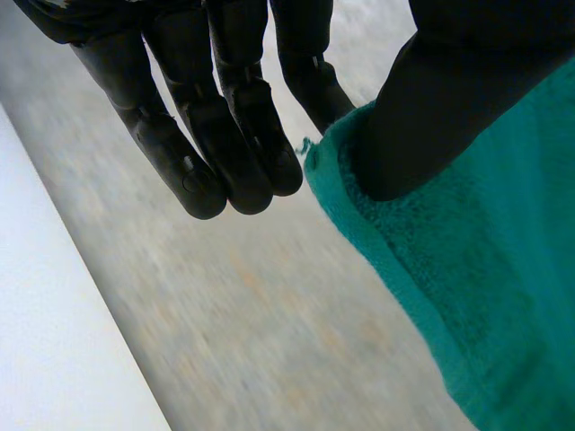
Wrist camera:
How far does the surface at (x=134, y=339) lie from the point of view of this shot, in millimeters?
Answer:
Measured from the camera, the surface at (x=134, y=339) is 593 mm away.
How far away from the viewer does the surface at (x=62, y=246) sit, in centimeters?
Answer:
Along the camera's viewing axis, the surface at (x=62, y=246) is 64.9 cm out.
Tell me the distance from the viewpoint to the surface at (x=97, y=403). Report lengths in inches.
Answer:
From the viewpoint of this photo, the surface at (x=97, y=403) is 19.3 in away.
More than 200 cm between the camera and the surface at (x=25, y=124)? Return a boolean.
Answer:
false
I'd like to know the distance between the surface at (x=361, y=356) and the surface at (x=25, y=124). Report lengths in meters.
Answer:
From the surface at (x=361, y=356) to the surface at (x=25, y=124) it is 0.859 m.
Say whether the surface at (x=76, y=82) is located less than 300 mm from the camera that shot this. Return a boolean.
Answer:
false
